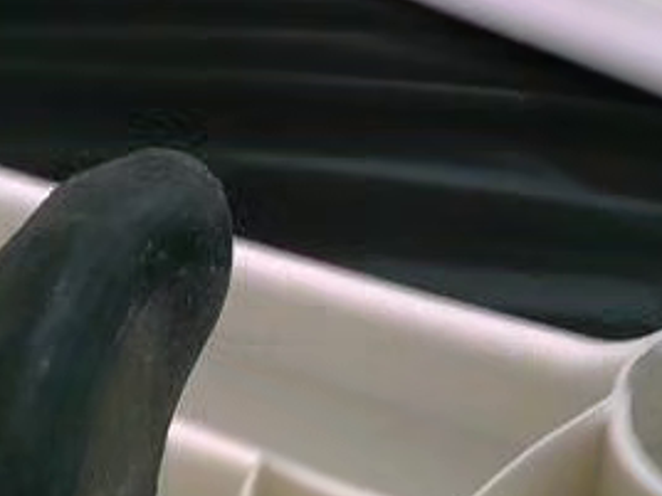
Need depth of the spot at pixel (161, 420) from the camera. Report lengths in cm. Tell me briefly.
Somewhere near 8.1cm.

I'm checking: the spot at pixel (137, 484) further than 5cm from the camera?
Yes

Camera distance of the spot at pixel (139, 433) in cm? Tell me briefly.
Its depth is about 7.4cm.

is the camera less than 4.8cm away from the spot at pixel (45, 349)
No

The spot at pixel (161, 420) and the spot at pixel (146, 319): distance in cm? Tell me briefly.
1.1cm or so.

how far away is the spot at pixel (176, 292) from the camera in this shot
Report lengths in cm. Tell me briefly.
The depth is 8.3cm.

